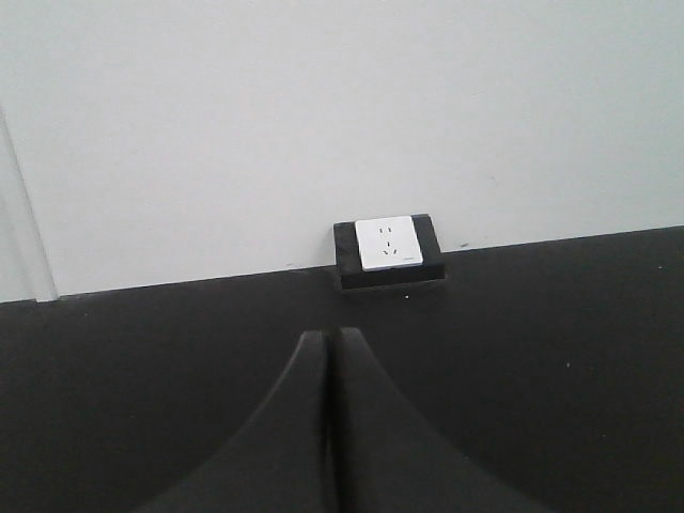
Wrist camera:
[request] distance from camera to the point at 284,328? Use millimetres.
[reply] about 653 mm
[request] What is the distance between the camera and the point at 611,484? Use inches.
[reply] about 15.8 in
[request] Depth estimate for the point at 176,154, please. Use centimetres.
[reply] about 73.8 cm
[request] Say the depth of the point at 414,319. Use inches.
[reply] about 25.6 in
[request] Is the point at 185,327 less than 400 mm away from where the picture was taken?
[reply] no
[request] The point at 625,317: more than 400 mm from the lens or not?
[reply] yes
